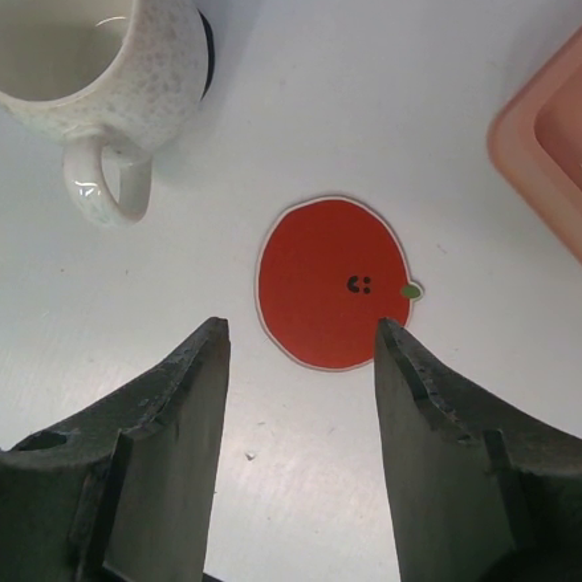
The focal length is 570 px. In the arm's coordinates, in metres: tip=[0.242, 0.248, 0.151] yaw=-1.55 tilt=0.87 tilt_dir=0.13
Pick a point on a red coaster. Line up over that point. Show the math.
Red coaster: pixel (333, 269)
Where the gripper would land: (341, 288)
Error right in the image ≈ -0.004 m
Error up in the image ≈ 0.009 m
Image right, in the arm's axes = (cos(yaw), sin(yaw)) = (cos(-1.55), sin(-1.55)) = (0.021, -1.000)
Image up, in the arm's axes = (-sin(yaw), cos(yaw)) = (1.000, 0.021)
Move = error right * image right + error up * image up = -0.004 * (0.021, -1.000) + 0.009 * (1.000, 0.021) = (0.009, 0.004) m
Goal = tip + move = (0.242, 0.248) + (0.009, 0.004) = (0.251, 0.252) m
Distance to move = sqrt(0.009^2 + 0.004^2) = 0.010 m
Already lined up (within 0.02 m)? 0.010 < 0.02, so yes
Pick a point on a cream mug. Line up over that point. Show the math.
Cream mug: pixel (82, 39)
Where the gripper would land: (341, 288)
Error right in the image ≈ -0.131 m
Error up in the image ≈ 0.128 m
Image right, in the arm's axes = (cos(yaw), sin(yaw)) = (cos(-1.55), sin(-1.55)) = (0.021, -1.000)
Image up, in the arm's axes = (-sin(yaw), cos(yaw)) = (1.000, 0.021)
Move = error right * image right + error up * image up = -0.131 * (0.021, -1.000) + 0.128 * (1.000, 0.021) = (0.125, 0.134) m
Goal = tip + move = (0.242, 0.248) + (0.125, 0.134) = (0.367, 0.382) m
Distance to move = sqrt(0.125^2 + 0.134^2) = 0.183 m
Already lined up (within 0.02 m)? 0.183 >= 0.02, so no
